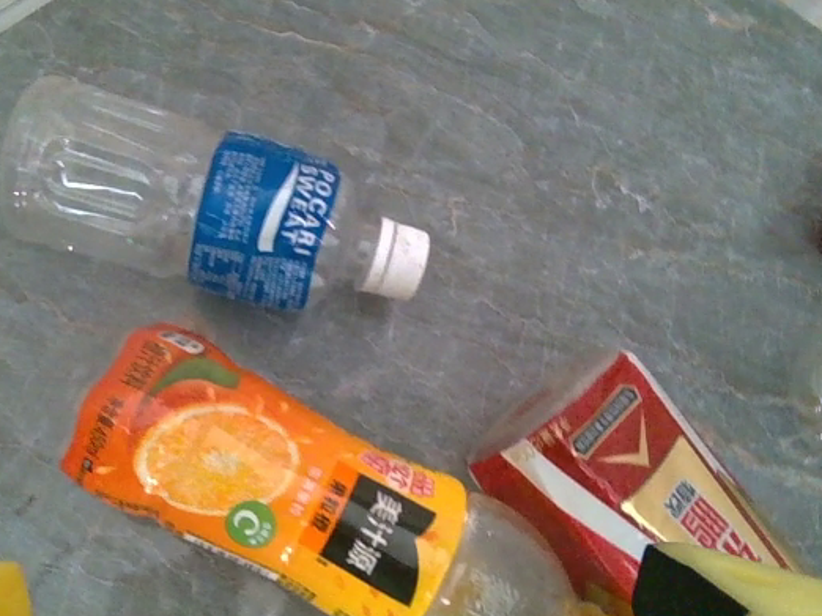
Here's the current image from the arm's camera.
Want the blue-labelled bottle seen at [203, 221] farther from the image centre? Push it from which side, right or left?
right

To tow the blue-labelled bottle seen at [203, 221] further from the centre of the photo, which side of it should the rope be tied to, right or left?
left

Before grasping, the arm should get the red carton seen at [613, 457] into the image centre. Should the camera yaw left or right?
right

